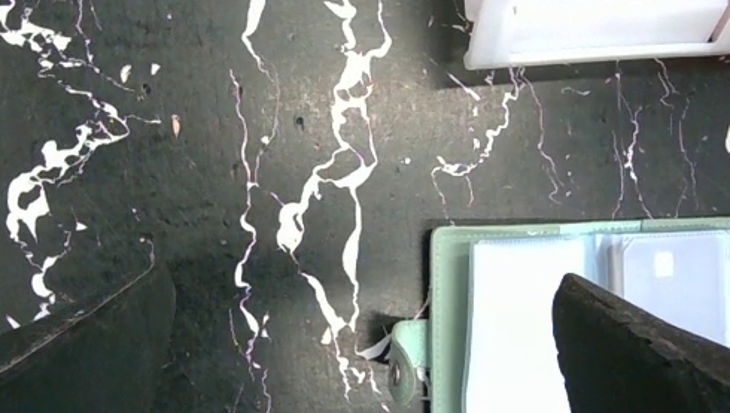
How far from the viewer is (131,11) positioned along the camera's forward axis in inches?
10.35

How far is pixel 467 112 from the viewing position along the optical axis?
0.930ft

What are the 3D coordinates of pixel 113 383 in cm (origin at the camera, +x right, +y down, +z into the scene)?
(-4.6, 3.2, 11.7)

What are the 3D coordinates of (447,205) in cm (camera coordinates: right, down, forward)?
(3.6, -0.1, 28.3)

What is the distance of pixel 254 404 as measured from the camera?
27.3 cm

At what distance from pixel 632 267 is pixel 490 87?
0.334ft

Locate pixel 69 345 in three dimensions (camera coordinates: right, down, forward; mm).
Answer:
(-46, 21, 99)

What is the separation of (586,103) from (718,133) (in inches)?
2.69

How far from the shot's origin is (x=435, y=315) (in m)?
0.274

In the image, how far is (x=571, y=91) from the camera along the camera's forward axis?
11.43 inches

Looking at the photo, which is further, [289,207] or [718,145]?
[718,145]

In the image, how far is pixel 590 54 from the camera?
258 mm

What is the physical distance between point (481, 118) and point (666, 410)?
0.205 metres

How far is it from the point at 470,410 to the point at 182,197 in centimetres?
14.8

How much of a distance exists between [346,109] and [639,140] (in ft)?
0.448

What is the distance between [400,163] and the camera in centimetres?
28.0

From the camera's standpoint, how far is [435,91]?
0.923 ft

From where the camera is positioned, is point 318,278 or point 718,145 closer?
point 318,278

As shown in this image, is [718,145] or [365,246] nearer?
[365,246]

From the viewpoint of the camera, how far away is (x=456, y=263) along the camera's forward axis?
277 millimetres

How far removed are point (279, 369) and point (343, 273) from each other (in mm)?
49
